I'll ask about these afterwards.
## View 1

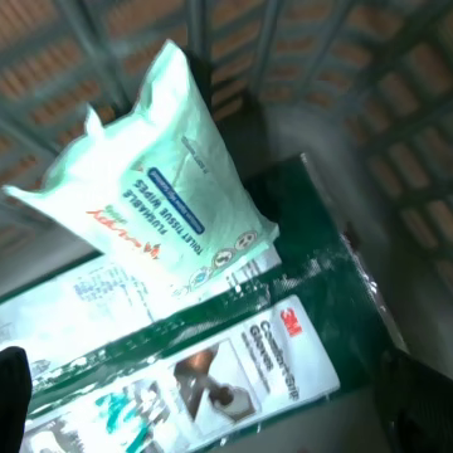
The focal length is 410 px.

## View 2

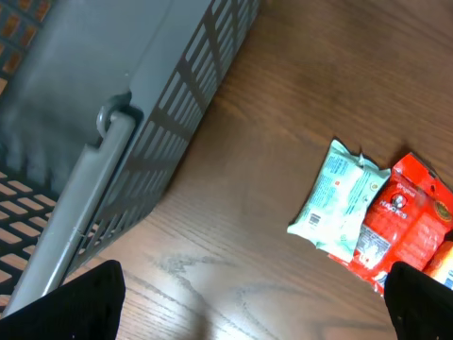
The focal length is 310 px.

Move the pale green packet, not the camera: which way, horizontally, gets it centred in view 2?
left
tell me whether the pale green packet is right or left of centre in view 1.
left
